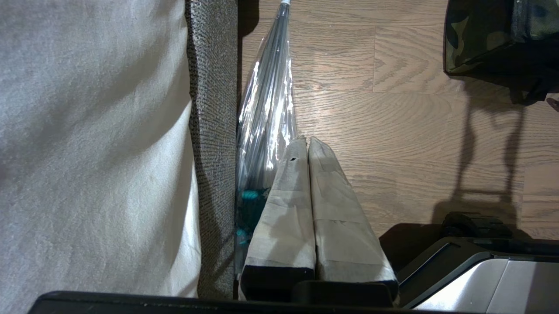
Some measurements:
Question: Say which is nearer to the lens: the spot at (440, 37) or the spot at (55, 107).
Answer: spot at (55, 107)

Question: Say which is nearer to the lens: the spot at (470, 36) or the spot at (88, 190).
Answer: spot at (88, 190)

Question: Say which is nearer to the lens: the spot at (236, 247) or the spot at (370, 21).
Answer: spot at (236, 247)

